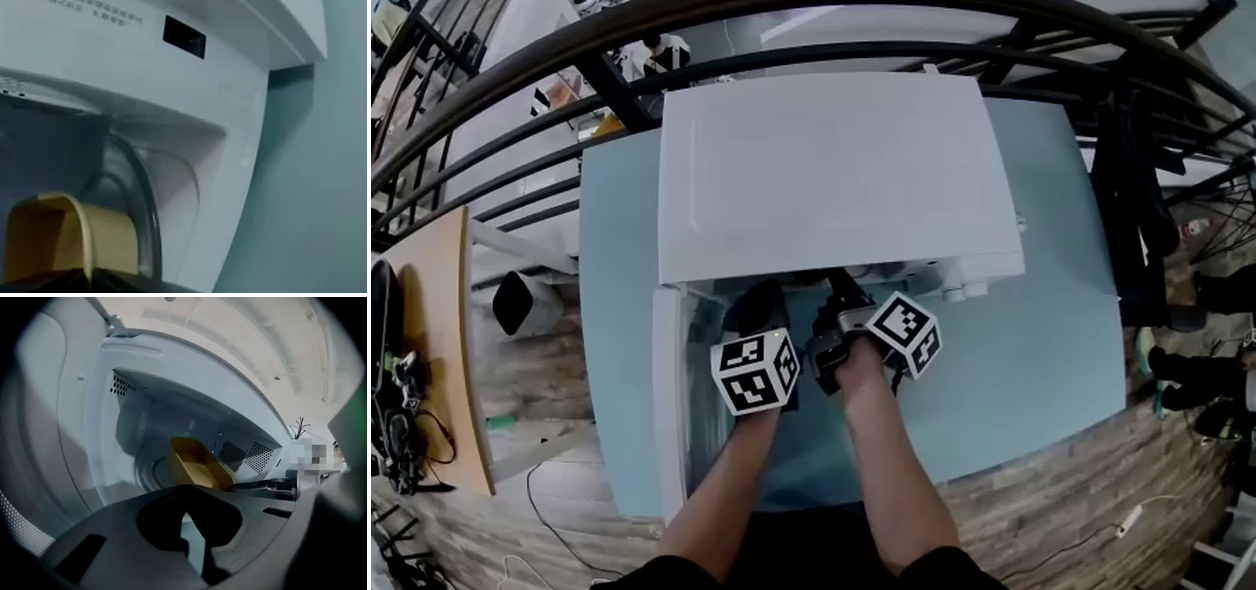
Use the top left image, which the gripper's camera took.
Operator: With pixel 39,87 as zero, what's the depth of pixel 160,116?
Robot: 3.9 cm
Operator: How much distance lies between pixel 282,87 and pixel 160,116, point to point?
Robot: 8.8 cm
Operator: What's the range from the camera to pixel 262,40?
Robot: 10.4 cm
